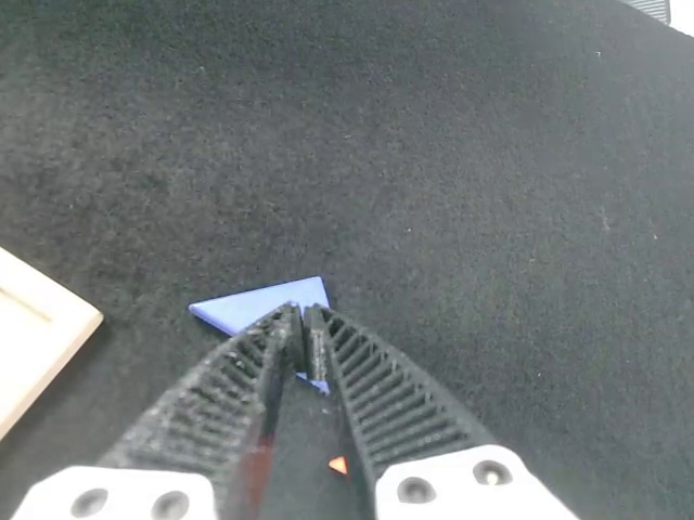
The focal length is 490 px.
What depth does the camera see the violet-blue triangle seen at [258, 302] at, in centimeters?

18 centimeters

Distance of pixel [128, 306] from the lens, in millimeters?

173 millimeters

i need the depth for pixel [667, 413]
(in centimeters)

20 centimeters

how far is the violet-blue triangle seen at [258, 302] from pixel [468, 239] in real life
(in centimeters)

10 centimeters

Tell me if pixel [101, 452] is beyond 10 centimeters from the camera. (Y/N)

Y

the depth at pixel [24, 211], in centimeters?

18 centimeters

